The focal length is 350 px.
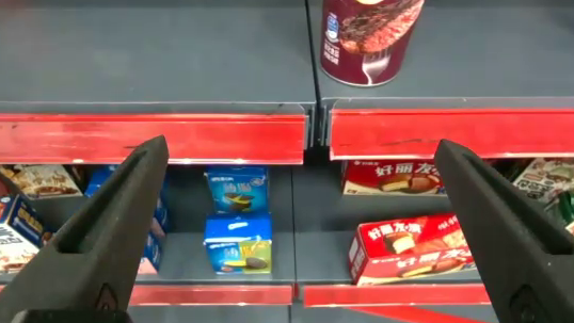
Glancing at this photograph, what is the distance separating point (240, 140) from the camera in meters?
0.27

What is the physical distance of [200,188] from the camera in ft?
2.18

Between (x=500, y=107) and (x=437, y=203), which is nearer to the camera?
(x=500, y=107)

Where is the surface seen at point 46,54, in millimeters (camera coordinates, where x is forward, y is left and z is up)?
(292, 207, 92)

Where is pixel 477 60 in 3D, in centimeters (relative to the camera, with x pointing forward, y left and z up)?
(29.4, -15.9, 8.5)

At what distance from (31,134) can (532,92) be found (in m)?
0.38

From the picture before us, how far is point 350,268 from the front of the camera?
581mm

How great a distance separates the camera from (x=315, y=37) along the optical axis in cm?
31.3

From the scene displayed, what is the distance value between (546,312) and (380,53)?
209mm

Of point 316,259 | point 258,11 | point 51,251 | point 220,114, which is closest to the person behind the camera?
point 51,251

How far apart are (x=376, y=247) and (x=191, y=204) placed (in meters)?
0.34

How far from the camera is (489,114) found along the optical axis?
26.4 cm

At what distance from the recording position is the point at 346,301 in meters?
0.58

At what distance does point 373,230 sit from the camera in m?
0.52

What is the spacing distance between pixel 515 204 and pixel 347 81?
193 mm

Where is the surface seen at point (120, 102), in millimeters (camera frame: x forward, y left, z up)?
(259, 126, 44)

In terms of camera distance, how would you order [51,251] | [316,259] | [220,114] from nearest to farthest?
[51,251] → [220,114] → [316,259]

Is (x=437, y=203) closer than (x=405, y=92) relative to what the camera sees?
No

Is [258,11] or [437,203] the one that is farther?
[437,203]

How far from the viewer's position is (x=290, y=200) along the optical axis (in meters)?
0.66

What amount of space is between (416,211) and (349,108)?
44.8 cm

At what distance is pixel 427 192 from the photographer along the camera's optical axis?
2.156 ft

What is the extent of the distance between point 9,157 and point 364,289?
20.00 inches
